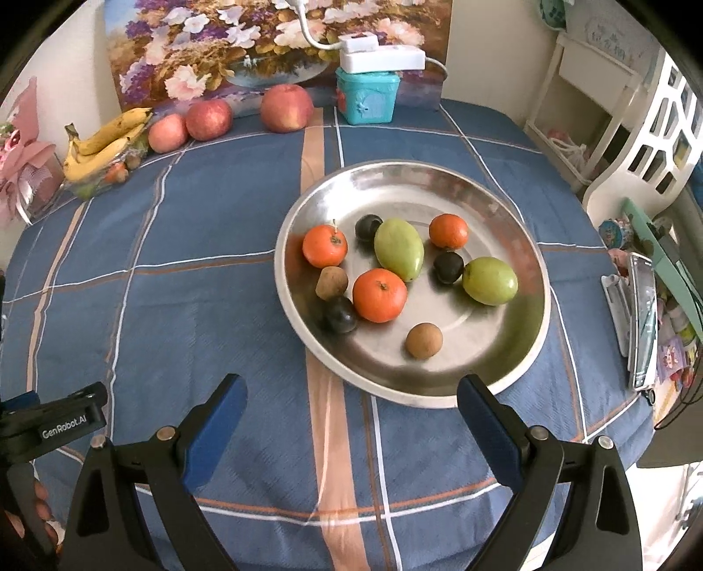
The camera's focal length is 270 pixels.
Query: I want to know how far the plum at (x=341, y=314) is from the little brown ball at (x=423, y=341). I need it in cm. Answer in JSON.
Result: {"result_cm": 6.1}
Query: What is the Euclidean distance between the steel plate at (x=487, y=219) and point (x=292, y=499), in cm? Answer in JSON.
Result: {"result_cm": 30.3}
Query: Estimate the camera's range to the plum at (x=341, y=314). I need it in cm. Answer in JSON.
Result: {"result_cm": 18.6}
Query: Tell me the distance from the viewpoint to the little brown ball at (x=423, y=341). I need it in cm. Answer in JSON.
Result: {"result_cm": 18.5}
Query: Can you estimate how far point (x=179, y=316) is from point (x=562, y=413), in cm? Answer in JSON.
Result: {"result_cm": 35.7}
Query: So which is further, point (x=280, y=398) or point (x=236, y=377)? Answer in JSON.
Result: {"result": "point (x=280, y=398)"}
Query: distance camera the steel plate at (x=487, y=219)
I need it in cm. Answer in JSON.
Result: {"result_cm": 24.5}
